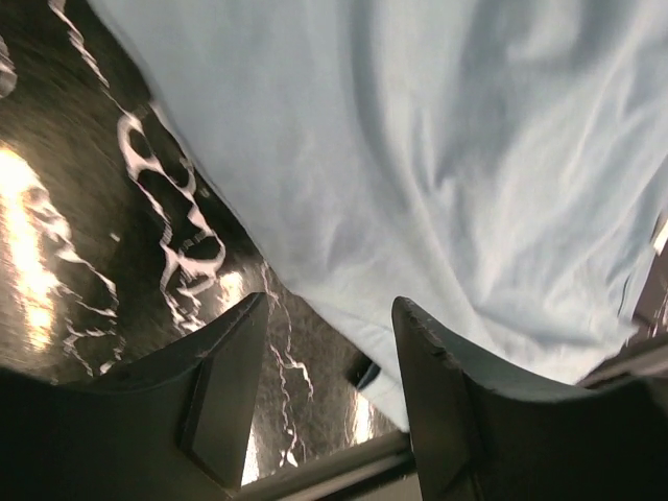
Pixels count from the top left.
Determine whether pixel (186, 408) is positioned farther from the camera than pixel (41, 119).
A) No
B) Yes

A)

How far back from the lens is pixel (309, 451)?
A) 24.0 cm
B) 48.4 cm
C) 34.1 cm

A)

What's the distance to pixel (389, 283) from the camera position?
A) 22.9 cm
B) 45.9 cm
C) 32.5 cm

A)

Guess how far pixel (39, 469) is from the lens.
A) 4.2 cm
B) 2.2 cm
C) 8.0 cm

A)

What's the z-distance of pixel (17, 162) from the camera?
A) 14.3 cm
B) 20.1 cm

A)

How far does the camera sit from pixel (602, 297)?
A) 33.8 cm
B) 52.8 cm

A)

